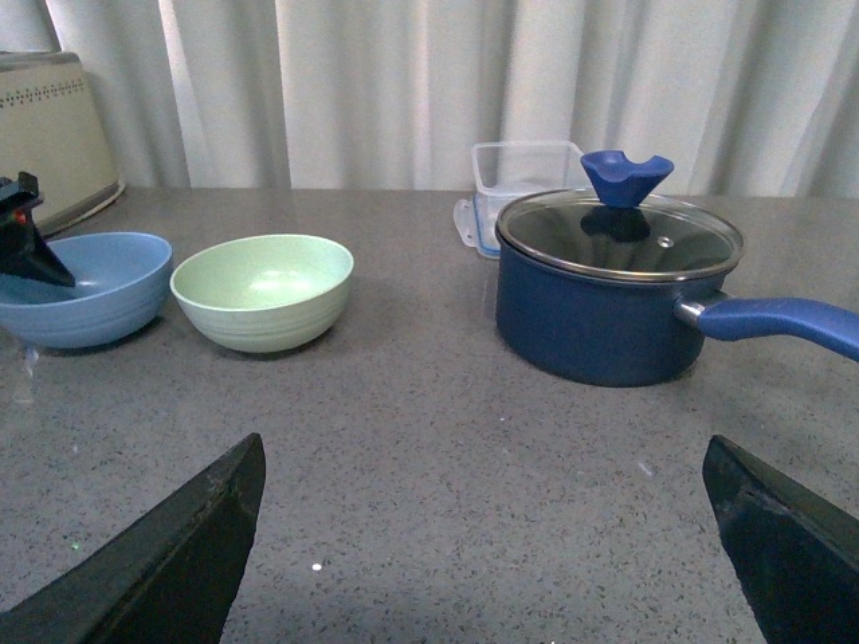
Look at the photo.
Along the direction of approach, how far does the pot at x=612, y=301 lie ahead of the tips (centimeters)?
Approx. 21.7 cm.

Is the pot located at the right of the gripper, in this picture?
Yes.

